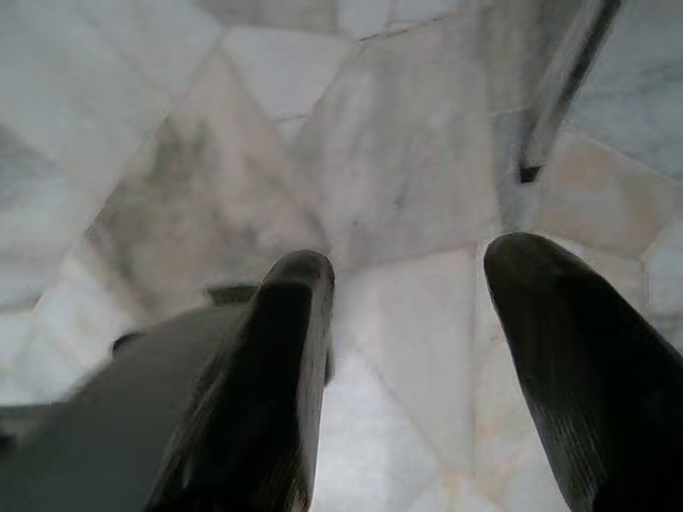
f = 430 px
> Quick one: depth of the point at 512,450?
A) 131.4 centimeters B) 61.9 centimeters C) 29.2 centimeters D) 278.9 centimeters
B)
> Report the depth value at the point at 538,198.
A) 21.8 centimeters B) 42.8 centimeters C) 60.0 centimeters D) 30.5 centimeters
C)
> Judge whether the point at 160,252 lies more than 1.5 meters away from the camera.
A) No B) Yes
A)
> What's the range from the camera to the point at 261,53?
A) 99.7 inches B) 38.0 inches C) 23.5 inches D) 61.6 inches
C)
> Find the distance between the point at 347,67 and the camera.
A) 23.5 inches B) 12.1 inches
A)
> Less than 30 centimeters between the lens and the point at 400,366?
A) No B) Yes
A)
